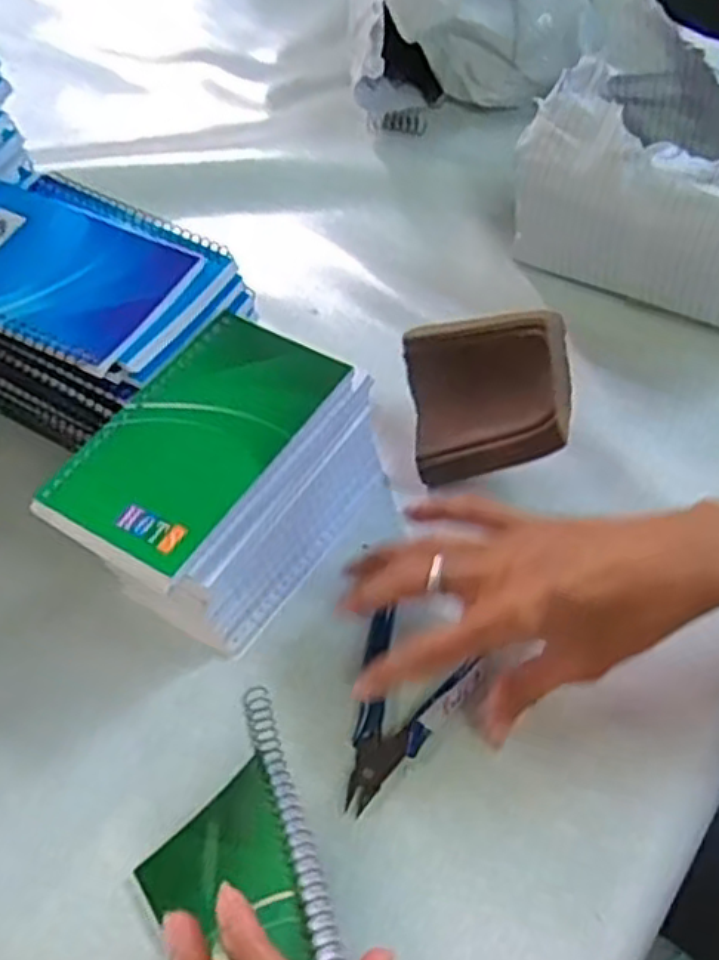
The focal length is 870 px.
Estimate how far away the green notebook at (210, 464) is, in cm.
39.2
